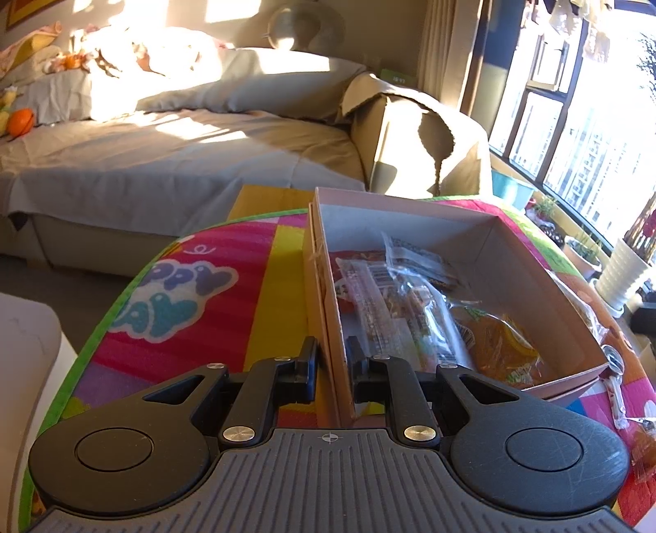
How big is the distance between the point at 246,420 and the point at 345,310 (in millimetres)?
157

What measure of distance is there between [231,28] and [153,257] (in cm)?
109.2

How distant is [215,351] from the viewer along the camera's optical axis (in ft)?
0.609

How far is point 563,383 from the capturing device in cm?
12.4

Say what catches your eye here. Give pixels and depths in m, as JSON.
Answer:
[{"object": "pale pink cardboard box", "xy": [545, 283], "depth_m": 0.203}, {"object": "sofa", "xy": [164, 156], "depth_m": 0.646}]

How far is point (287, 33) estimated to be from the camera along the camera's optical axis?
3.257 feet

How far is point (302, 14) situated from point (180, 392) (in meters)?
1.428

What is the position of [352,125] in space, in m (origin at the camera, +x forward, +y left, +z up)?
(0.938, -0.077, 0.481)

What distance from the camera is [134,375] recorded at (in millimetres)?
156

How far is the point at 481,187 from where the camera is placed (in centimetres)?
63.7

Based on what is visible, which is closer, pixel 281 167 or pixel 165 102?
pixel 281 167

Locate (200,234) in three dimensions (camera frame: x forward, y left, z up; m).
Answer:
(0.285, 0.127, 0.036)

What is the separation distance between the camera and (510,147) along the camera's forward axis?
112.30 inches

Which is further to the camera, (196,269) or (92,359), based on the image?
(196,269)

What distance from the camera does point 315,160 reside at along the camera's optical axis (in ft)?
2.390

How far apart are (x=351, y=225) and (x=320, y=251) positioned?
0.100 m

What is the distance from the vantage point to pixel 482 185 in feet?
2.090

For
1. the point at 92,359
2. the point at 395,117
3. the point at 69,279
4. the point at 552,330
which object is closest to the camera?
the point at 92,359
